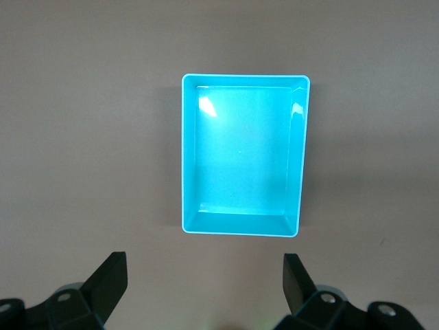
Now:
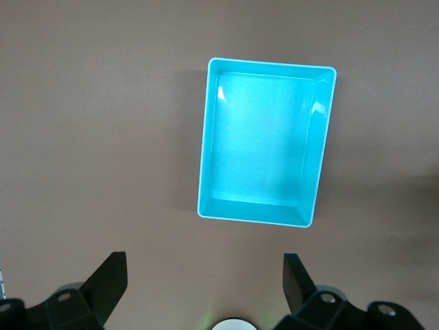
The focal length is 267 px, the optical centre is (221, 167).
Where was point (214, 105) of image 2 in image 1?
[194, 119]
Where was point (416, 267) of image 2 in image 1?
[411, 269]
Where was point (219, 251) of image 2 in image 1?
[210, 265]
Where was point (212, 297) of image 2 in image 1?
[207, 312]
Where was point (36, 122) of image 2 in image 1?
[20, 147]
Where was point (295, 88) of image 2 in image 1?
[273, 97]
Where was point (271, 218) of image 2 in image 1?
[258, 229]
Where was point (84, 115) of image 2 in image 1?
[66, 137]
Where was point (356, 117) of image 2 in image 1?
[336, 122]
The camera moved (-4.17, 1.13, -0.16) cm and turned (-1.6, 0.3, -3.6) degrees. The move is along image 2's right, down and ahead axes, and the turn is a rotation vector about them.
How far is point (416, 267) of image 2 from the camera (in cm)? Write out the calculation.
In image 1: (411, 269)
Lens distortion: small
With the camera's turn undone = (411, 269) rotated by (1.6, -0.3, 3.6) degrees = (400, 272)
Parallax in x = 400 - 416 = -16 px
Pixels from centre = 400 - 221 = 179 px
Depth = (focal length × move right - pixels from centre × move ahead) / parallax = (267 × (-4.17) - 179 × (-0.16)) / (-16) = (-1113.39 - (-28.64)) / (-16) = -1084.75 / (-16) = 67.8 cm
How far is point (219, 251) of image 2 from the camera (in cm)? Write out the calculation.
In image 1: (210, 265)
Lens distortion: small
With the camera's turn undone = (210, 265) rotated by (1.6, -0.3, 3.6) degrees = (203, 256)
Parallax in x = 203 - 219 = -16 px
Pixels from centre = 203 - 221 = -18 px
Depth = (focal length × move right - pixels from centre × move ahead) / parallax = (267 × (-4.17) - (-18) × (-0.16)) / (-16) = (-1113.39 - 2.88) / (-16) = -1116.27 / (-16) = 69.8 cm
